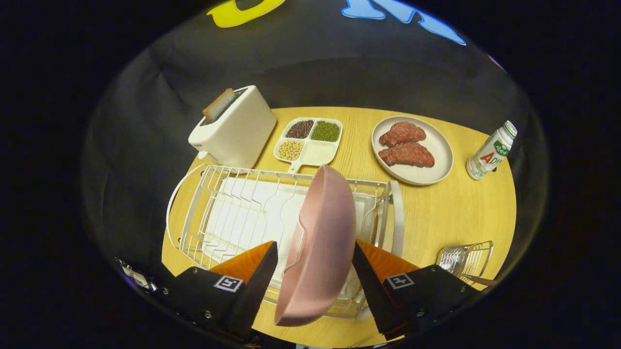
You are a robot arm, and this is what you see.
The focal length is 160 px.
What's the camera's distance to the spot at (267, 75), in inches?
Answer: It's about 16.2 in away.
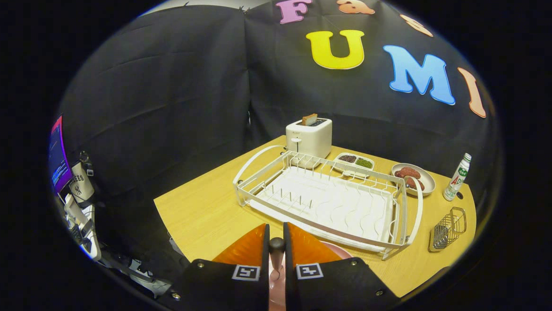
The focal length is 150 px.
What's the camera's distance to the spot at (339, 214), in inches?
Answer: It's about 12.9 in away.
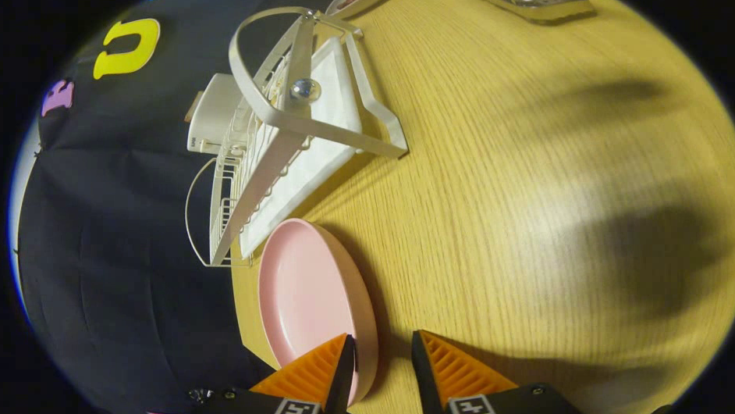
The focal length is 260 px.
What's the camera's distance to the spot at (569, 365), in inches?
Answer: It's about 2.5 in away.
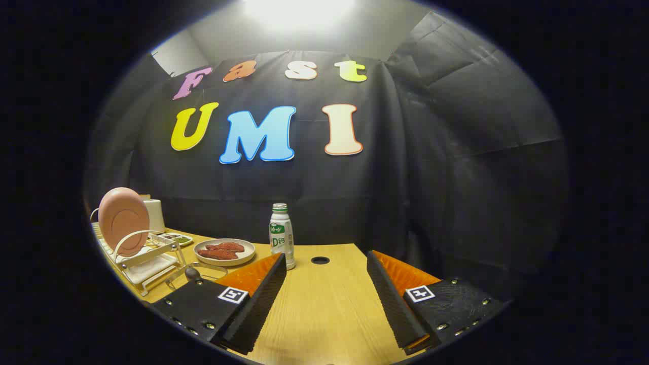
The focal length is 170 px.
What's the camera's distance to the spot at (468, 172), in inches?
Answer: It's about 16.2 in away.
